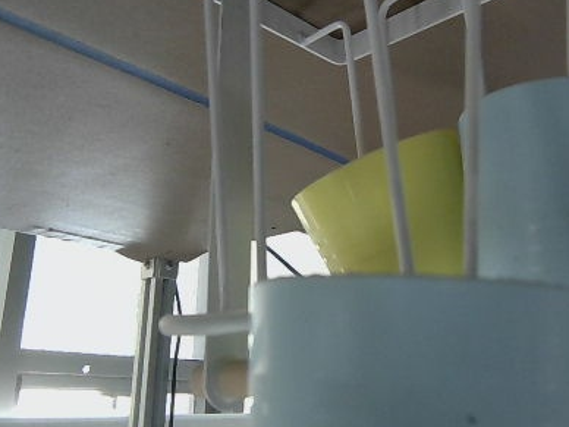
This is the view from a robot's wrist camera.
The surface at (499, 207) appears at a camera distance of 21.8 centimetres.
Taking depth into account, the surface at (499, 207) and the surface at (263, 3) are 15.3 centimetres apart.
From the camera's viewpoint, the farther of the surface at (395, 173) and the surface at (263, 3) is the surface at (263, 3).
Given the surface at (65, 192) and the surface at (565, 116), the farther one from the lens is the surface at (65, 192).
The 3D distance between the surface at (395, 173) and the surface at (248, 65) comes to 14.0 centimetres.
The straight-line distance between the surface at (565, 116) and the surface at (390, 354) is 14.5 centimetres.
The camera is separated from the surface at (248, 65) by 29.2 centimetres.
